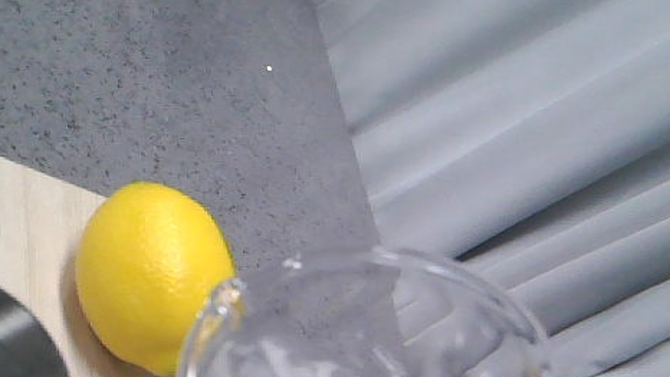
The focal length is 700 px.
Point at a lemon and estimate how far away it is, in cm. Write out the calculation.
Pixel: (154, 253)
Opposite edges: (103, 343), (190, 199)
Apparent size = √((190 − 103)² + (343 − 199)²) = 168 px
Actual size ≈ 7.2 cm
Depth = focal length × actual size / apparent size = 700 × 7.2 / 168 = 30.0 cm
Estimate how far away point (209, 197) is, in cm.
47.7
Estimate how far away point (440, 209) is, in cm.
67.8
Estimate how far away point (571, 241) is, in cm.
59.4
